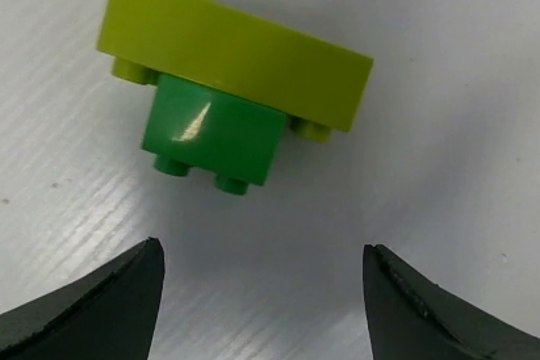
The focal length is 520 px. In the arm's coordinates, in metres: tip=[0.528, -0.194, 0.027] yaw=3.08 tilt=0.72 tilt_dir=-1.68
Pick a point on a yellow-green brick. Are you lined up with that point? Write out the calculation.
Yellow-green brick: at (159, 28)
Going straight down, the gripper lands at: (261, 242)
Error right in the picture ≈ -0.025 m
Error up in the picture ≈ 0.061 m
Picture right, in the arm's axes = (cos(yaw), sin(yaw)) = (cos(3.08), sin(3.08)) = (-0.998, 0.062)
Picture up, in the arm's axes = (-sin(yaw), cos(yaw)) = (-0.062, -0.998)
Move = error right × picture right + error up × picture up = -0.025 × (-0.998, 0.062) + 0.061 × (-0.062, -0.998) = (0.021, -0.062) m
New position = tip + move = (0.528, -0.194) + (0.021, -0.062) = (0.549, -0.256) m
Length of the move = √(0.021² + (-0.062)²) = 0.065 m
Lined up (within 0.02 m)? 0.065 ≥ 0.02, so no
